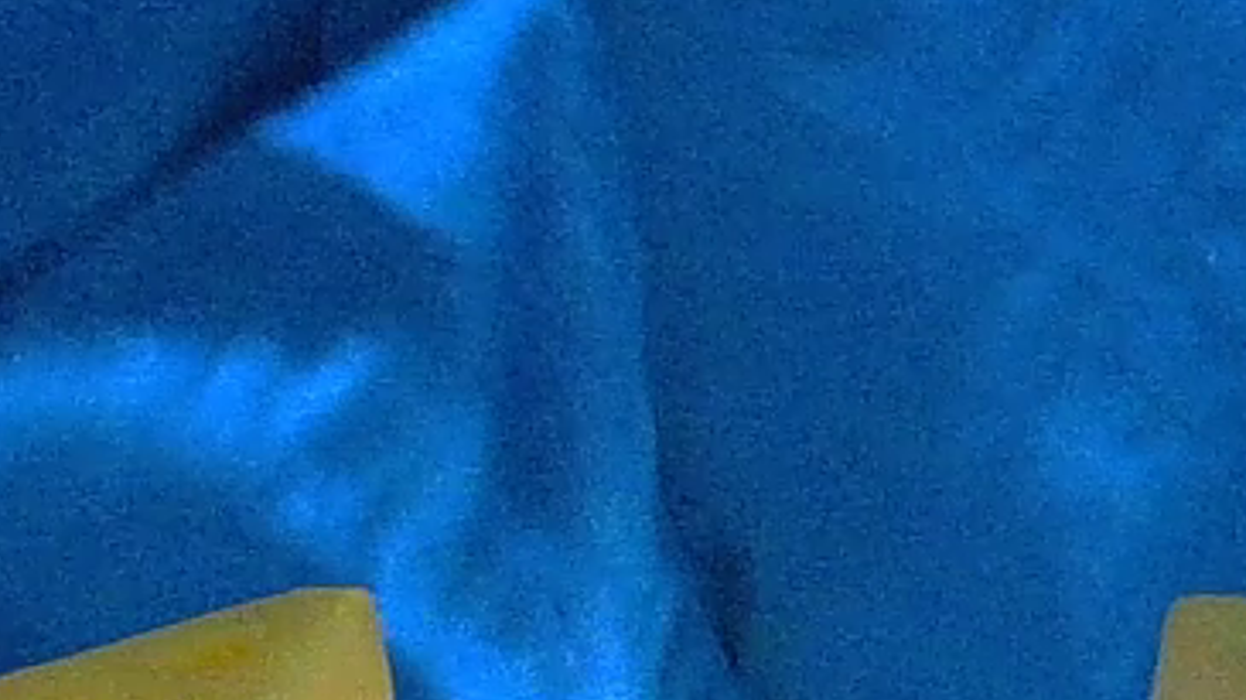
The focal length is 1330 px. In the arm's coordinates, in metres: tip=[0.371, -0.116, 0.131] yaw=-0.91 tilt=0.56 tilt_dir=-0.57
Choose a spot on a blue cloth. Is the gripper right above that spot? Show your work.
Blue cloth: at (670, 18)
Going straight down, the gripper lands at: (378, 234)
Offset right in the image ≈ 0.050 m
Offset up in the image ≈ 0.023 m
Image right, in the arm's axes = (cos(yaw), sin(yaw)) = (cos(-0.91), sin(-0.91)) = (0.614, -0.790)
Image up, in the arm's axes = (-sin(yaw), cos(yaw)) = (0.790, 0.614)
Move = offset right × image right + offset up × image up = 0.050 × (0.614, -0.790) + 0.023 × (0.790, 0.614) = (0.049, -0.025) m
Target = tip + move = (0.371, -0.116) + (0.049, -0.025) = (0.420, -0.141) m
Distance to move = √(0.049² + (-0.025)²) = 0.055 m
Lined up (within 0.02 m)? 0.055 ≥ 0.02, so no
